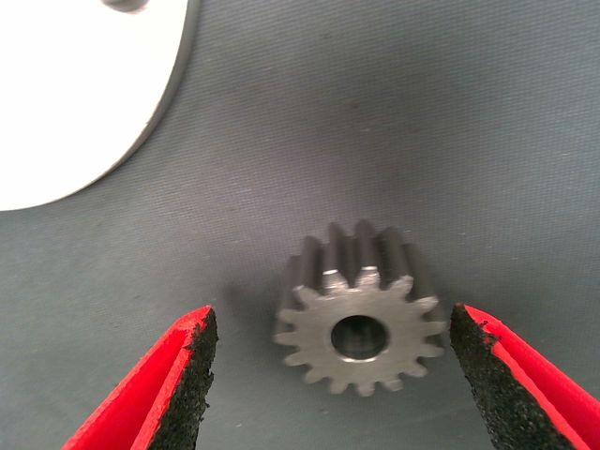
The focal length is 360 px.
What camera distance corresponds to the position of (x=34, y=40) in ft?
0.261

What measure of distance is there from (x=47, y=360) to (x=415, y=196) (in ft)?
0.479

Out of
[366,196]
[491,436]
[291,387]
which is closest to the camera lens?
[491,436]

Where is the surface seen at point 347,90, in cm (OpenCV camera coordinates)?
(1.1, -3.5, 8.8)

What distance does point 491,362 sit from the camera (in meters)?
0.078

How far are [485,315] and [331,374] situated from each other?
4.1cm

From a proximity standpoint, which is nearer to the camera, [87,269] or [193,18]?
[193,18]

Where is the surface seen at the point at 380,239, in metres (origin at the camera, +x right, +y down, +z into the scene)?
(0.022, 0.002, 0.102)

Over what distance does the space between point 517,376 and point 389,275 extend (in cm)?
3.2

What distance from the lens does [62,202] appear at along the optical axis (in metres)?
0.106

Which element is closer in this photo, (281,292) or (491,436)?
(491,436)

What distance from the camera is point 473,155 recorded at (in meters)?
0.093

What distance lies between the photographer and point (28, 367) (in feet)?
0.454

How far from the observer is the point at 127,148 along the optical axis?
0.091 metres

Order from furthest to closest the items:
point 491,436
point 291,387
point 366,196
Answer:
1. point 291,387
2. point 366,196
3. point 491,436

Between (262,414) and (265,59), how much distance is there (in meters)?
0.128

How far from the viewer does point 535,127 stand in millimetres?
90

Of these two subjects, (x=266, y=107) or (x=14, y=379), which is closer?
(x=266, y=107)

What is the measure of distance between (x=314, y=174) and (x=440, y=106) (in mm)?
36

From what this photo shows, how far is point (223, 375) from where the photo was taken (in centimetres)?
13.5

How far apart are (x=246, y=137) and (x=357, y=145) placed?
0.029 meters

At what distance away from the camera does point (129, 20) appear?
77mm

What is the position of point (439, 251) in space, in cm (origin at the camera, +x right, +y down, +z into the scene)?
(4.0, 0.6, 10.6)
